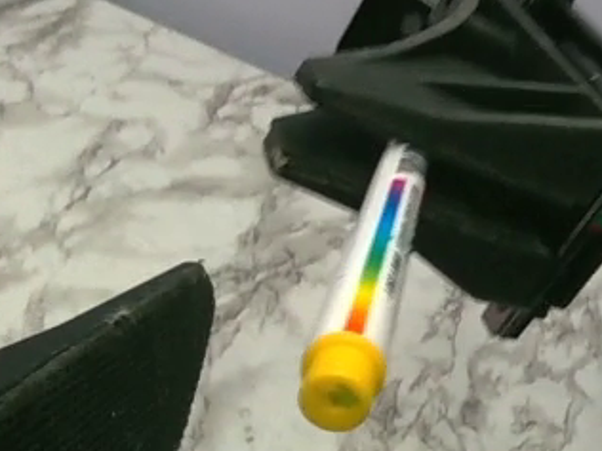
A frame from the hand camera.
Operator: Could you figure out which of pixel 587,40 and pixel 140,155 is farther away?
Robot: Pixel 140,155 is the more distant one.
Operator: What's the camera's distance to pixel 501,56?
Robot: Roughly 218 mm from the viewpoint.
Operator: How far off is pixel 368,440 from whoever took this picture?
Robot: It's roughly 494 mm from the lens.
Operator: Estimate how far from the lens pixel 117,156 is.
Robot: That's 679 mm.
